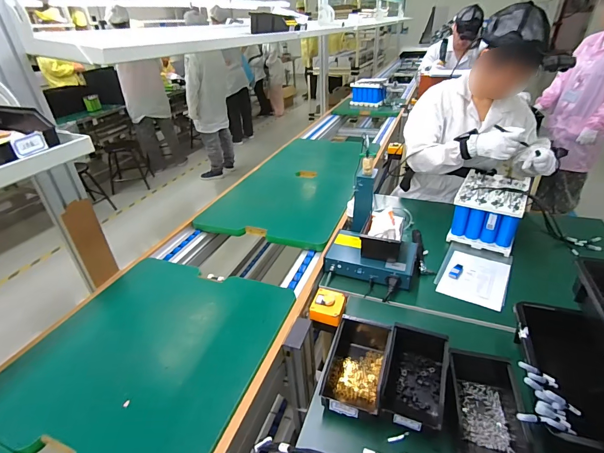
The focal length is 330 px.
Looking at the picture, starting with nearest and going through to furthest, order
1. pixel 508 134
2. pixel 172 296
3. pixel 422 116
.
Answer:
pixel 172 296, pixel 508 134, pixel 422 116

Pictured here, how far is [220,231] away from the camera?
1168mm

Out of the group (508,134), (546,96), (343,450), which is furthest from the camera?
(546,96)

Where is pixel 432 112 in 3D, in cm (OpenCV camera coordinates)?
(44.8, -39.1, 113.7)

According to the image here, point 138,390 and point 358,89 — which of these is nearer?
point 138,390

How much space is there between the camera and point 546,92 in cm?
223.5

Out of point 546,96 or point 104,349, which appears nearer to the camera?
point 104,349

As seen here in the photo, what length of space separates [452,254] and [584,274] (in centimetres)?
35.9

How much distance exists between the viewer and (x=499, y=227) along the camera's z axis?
37.66 inches

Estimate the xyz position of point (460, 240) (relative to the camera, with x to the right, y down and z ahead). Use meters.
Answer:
(0.490, 0.044, 1.023)

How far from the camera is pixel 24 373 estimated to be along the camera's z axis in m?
0.65

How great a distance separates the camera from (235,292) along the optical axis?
83.5 cm

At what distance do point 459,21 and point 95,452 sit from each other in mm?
2779

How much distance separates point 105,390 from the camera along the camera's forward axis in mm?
619

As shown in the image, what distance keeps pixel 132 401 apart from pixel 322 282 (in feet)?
1.65

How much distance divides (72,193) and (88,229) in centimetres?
10.2

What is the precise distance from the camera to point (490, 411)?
593 mm

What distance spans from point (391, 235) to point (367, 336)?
27.3 centimetres

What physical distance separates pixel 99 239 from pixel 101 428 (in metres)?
0.47

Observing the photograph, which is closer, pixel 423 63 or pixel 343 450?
pixel 343 450

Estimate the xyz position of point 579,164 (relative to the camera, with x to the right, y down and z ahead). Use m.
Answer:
(1.847, -0.413, 2.207)

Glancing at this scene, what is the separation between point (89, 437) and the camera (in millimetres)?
557

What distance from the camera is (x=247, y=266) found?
1.53 m
